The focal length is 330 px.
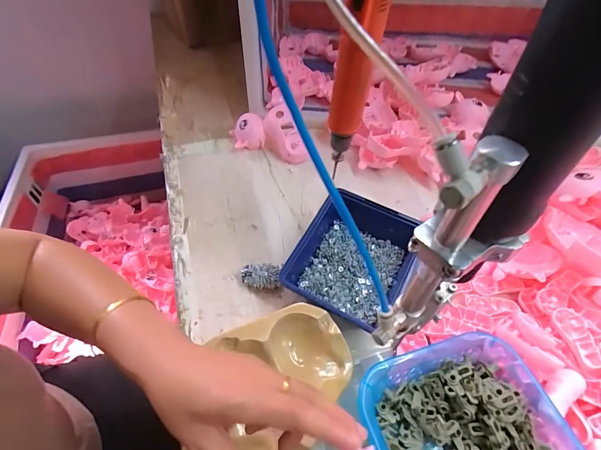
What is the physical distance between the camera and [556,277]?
1.380ft

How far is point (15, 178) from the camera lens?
987 mm

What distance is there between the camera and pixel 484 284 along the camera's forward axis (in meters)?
0.46

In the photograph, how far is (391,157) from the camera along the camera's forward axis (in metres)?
0.57

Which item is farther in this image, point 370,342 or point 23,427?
point 370,342

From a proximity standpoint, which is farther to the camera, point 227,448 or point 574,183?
point 574,183

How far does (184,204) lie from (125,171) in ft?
2.46

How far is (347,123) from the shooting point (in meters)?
0.32

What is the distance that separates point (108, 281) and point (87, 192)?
1.03m

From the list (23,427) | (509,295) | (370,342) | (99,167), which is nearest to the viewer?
(23,427)

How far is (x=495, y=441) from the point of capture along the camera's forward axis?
320mm

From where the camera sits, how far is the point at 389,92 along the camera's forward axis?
2.145ft

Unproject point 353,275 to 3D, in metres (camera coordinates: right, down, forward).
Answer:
(0.072, 0.070, 0.453)

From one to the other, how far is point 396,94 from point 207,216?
43.4 centimetres

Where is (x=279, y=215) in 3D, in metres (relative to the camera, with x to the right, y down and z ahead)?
(-0.034, -0.015, 0.537)

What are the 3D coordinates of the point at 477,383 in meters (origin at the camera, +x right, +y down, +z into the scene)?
(0.183, 0.164, 0.340)

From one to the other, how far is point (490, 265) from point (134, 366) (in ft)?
1.45

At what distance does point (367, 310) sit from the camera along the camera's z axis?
417 millimetres

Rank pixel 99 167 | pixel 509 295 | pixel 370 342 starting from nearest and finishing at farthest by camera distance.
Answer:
pixel 370 342
pixel 509 295
pixel 99 167

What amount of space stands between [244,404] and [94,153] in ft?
3.76

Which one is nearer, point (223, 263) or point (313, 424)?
point (313, 424)

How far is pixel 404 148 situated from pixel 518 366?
35.7cm

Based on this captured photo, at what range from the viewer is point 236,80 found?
0.96 meters
